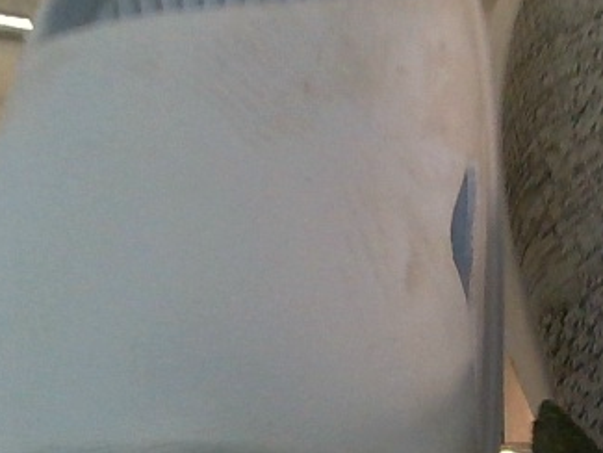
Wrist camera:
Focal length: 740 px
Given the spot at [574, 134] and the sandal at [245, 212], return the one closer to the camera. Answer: sandal at [245, 212]
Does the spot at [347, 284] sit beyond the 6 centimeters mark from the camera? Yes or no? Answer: yes
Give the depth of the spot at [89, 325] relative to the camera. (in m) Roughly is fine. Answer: 0.09
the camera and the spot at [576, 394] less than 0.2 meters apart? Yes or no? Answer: yes
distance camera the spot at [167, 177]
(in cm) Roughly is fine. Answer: 10
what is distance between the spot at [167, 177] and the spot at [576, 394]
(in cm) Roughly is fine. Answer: 9
